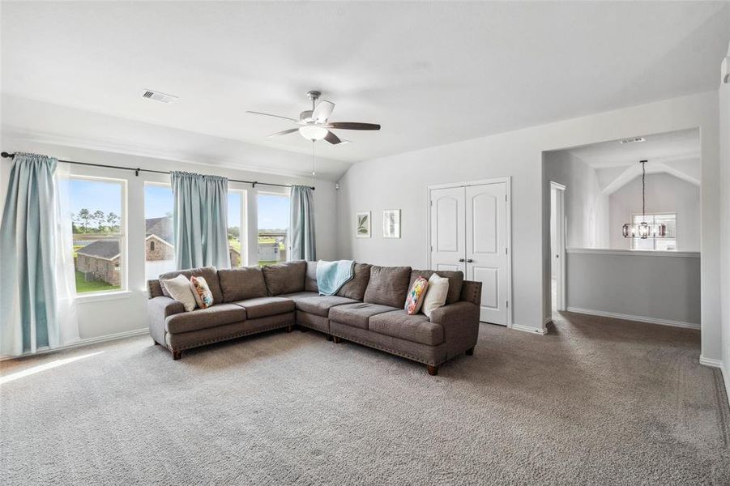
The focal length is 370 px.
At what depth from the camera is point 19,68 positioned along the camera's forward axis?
2.99 meters

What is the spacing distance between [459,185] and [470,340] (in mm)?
2594

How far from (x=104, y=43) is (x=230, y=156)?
3072 millimetres

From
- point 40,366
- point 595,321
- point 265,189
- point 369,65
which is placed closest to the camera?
point 369,65

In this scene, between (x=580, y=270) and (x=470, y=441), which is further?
(x=580, y=270)

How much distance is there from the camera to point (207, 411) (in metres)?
2.75

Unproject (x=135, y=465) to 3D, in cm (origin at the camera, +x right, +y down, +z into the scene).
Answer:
(-133, 129, 212)

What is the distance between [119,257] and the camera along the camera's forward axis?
16.0 feet

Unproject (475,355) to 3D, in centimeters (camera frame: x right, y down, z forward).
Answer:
(118, 121, 392)

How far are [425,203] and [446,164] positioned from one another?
698 mm

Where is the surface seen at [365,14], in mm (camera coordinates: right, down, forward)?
(0, -1456, 2328)

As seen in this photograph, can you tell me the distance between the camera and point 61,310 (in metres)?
4.29

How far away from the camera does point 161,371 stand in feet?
11.7

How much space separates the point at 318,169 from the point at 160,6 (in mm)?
4710

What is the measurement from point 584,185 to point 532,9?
18.5ft

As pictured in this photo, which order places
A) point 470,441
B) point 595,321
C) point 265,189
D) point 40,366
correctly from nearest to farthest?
point 470,441
point 40,366
point 595,321
point 265,189

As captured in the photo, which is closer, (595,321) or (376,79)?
(376,79)

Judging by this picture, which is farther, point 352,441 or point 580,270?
point 580,270

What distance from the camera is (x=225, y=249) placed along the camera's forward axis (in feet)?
18.5

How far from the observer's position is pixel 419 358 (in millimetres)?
3500

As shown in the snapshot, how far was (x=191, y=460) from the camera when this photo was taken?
217 cm

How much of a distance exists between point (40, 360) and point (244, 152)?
359 centimetres

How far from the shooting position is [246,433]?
2.45 meters
